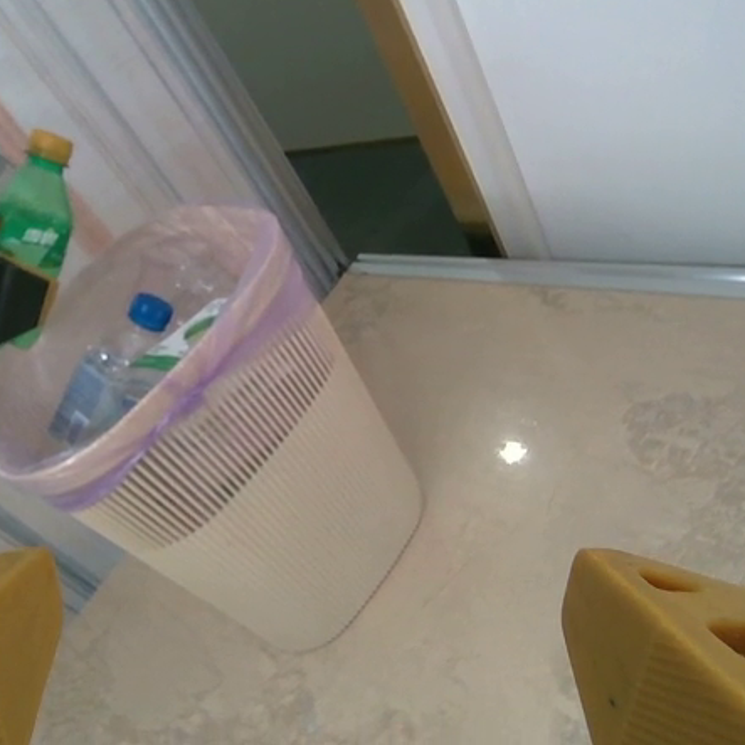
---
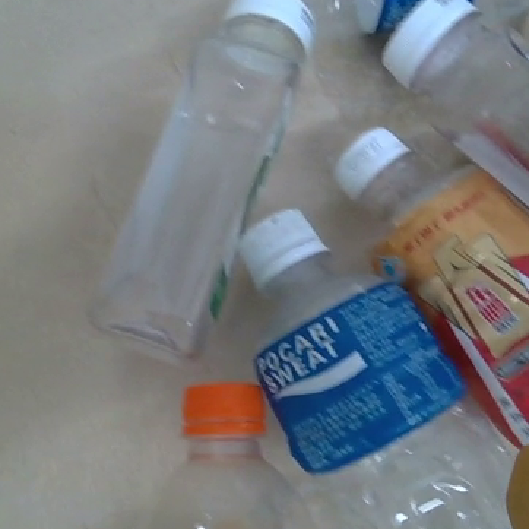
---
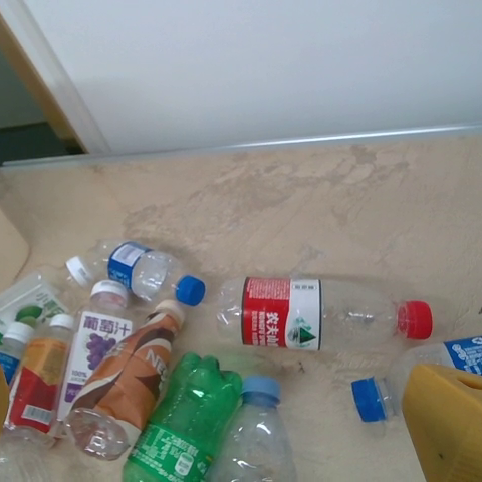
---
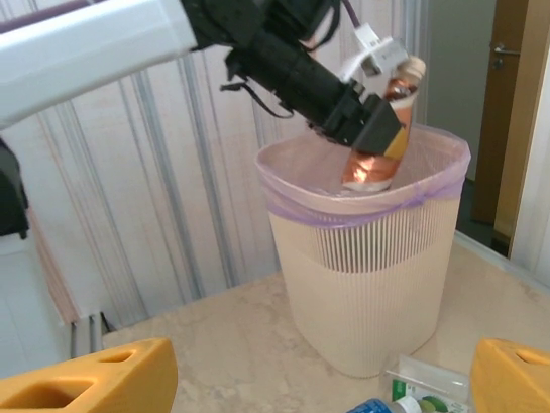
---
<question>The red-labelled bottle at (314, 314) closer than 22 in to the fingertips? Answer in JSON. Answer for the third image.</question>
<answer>{"answer": true}</answer>
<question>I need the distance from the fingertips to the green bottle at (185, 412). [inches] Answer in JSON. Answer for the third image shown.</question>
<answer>{"answer_in": 9.3}</answer>
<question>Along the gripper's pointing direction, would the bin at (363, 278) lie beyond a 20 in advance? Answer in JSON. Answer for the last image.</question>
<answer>{"answer": false}</answer>
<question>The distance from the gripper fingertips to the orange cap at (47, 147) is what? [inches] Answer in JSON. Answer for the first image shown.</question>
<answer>{"answer_in": 16.8}</answer>
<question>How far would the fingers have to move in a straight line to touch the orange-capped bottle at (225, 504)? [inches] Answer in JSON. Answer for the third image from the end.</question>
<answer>{"answer_in": 4.2}</answer>
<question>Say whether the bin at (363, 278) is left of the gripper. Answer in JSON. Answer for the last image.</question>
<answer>{"answer": false}</answer>
